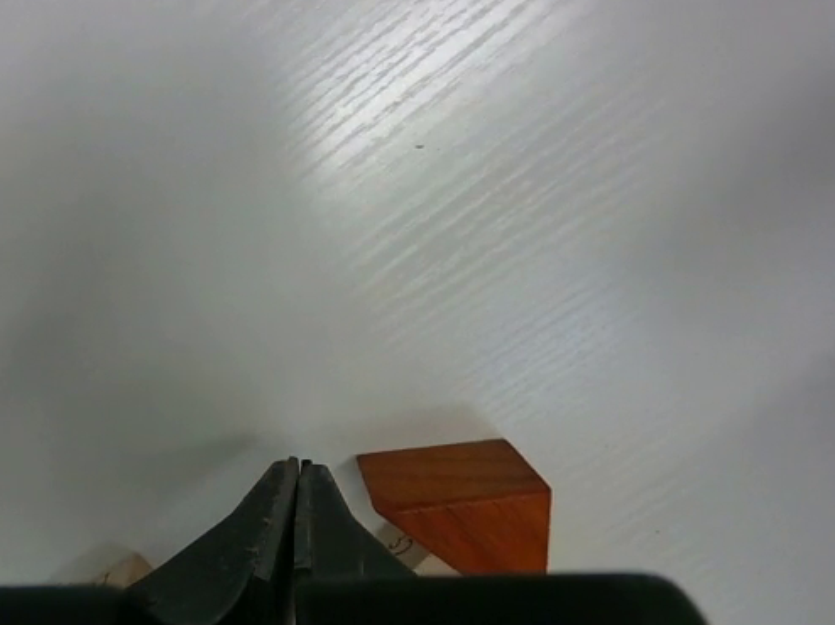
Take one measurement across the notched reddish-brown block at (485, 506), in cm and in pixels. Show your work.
True size ~ 4.0 cm
Edges: (375, 510), (549, 504)
Size in the image = sqrt((549 - 375)**2 + (510 - 504)**2) = 174 px
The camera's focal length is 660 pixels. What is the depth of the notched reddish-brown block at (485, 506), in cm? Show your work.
Depth = focal length * true size / size in the image = 660 * 4.0 / 174 = 15.2 cm
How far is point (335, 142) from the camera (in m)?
0.146
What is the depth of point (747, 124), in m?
0.155
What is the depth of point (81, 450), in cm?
16.3
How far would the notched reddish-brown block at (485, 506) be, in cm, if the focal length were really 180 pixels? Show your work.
Depth = focal length * true size / size in the image = 180 * 4.0 / 174 = 4.1 cm
